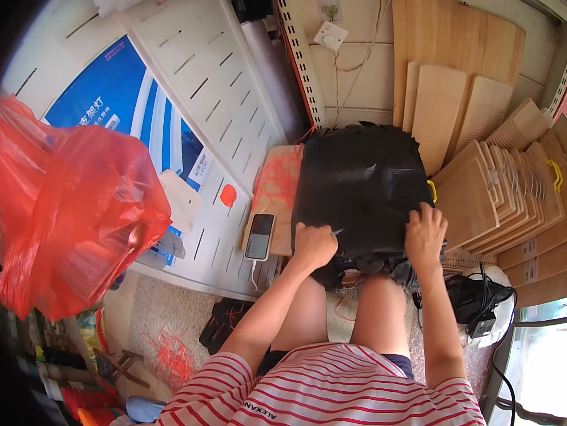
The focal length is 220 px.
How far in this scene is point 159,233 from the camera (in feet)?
1.144

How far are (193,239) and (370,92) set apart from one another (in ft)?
2.509

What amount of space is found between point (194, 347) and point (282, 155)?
1.126 meters

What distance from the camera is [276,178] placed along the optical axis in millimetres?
754

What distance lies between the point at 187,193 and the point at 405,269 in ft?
1.774

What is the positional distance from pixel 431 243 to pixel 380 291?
0.196 metres

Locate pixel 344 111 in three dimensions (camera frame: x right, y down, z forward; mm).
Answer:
(229, -395, 758)

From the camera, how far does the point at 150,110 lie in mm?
337

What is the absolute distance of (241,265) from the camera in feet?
2.426

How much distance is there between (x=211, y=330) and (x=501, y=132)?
151.8 cm

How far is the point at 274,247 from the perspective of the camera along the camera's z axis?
62.8 centimetres

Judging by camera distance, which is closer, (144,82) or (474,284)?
(144,82)

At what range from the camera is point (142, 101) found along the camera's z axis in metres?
0.312

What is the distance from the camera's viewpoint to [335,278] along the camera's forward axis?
0.515 meters

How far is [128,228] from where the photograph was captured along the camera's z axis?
11.26 inches

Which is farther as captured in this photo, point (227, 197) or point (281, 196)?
point (281, 196)

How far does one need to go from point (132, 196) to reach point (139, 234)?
0.091 metres

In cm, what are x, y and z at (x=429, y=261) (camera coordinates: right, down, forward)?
(26.9, 9.4, 33.4)

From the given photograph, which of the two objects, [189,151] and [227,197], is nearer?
[189,151]

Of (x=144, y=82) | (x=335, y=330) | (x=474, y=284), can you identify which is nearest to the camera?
(x=144, y=82)

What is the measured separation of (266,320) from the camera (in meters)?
0.369

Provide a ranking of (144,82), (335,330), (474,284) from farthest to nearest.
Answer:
1. (335,330)
2. (474,284)
3. (144,82)

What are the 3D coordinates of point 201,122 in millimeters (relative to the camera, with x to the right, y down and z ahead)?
(-209, -219, 482)
